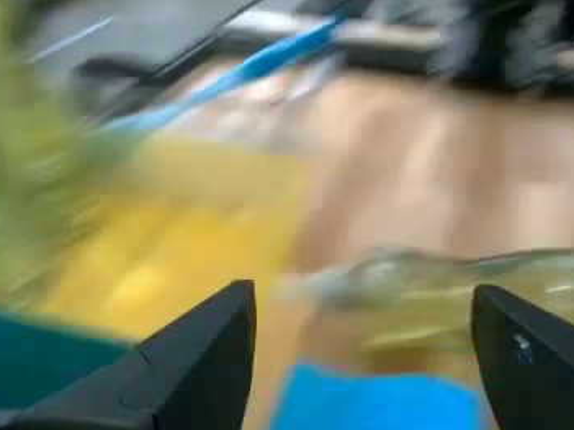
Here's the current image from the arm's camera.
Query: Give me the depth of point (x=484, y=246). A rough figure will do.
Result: 43 cm
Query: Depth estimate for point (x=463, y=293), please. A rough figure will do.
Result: 31 cm
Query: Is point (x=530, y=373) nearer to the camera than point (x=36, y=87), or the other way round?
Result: point (x=530, y=373)
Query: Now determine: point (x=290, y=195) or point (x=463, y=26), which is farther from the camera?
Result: point (x=463, y=26)
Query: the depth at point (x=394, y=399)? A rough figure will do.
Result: 29 cm
